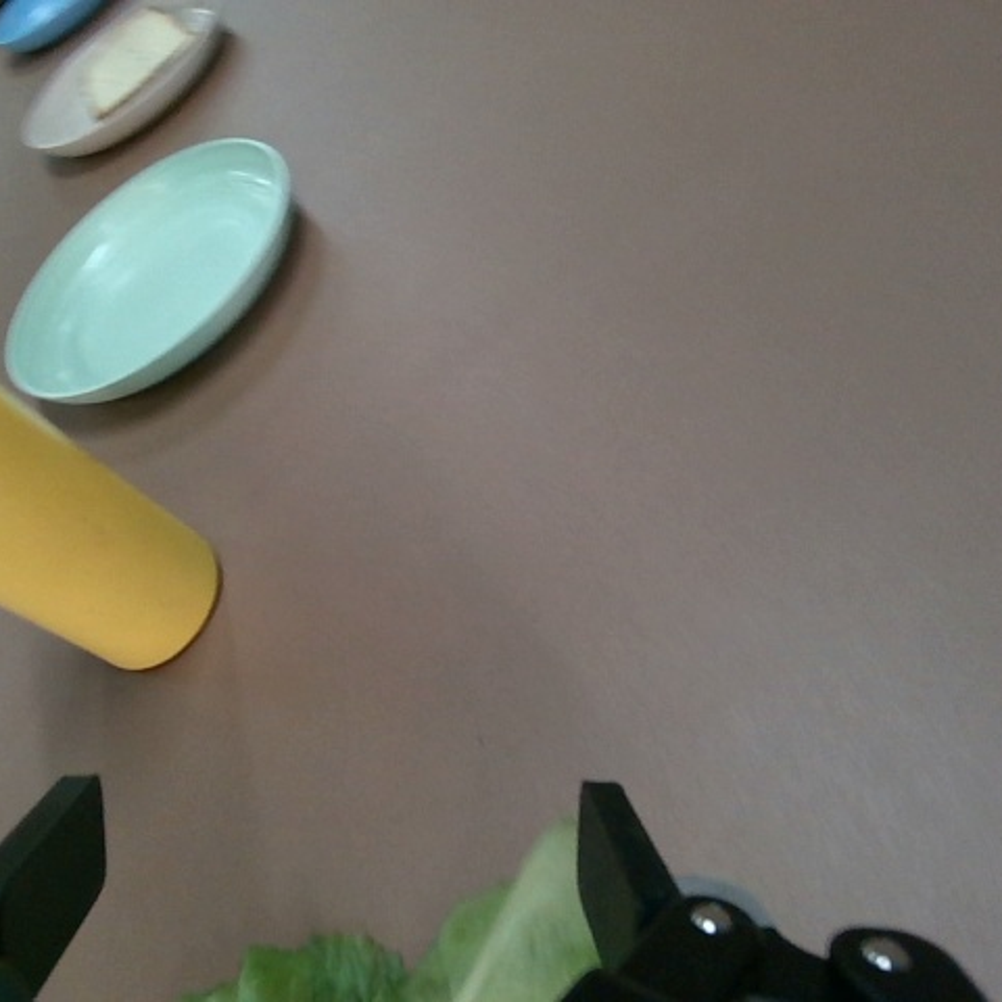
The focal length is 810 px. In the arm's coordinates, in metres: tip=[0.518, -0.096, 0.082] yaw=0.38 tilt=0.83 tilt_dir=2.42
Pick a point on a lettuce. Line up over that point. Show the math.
Lettuce: pixel (525, 948)
Going straight down, the gripper lands at: (501, 867)
Error right in the image ≈ 0.014 m
Error up in the image ≈ -0.023 m
Image right, in the arm's axes = (cos(yaw), sin(yaw)) = (cos(0.38), sin(0.38)) = (0.929, 0.371)
Image up, in the arm's axes = (-sin(yaw), cos(yaw)) = (-0.371, 0.929)
Move = error right × image right + error up × image up = 0.014 × (0.929, 0.371) + (-0.023) × (-0.371, 0.929) = (0.022, -0.016) m
New position = tip + move = (0.518, -0.096) + (0.022, -0.016) = (0.540, -0.112) m
Length of the move = √(0.022² + (-0.016)²) = 0.027 m
Lined up to begin with (within 0.02 m)? 0.027 ≥ 0.02, so no
